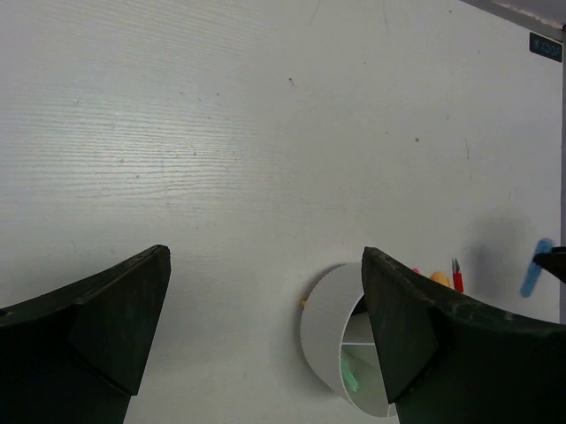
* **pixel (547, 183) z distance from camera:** 63 cm
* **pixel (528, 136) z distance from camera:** 60 cm
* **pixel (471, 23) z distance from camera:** 53 cm
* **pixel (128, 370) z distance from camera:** 11 cm
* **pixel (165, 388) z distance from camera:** 34 cm
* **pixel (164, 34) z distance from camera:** 33 cm
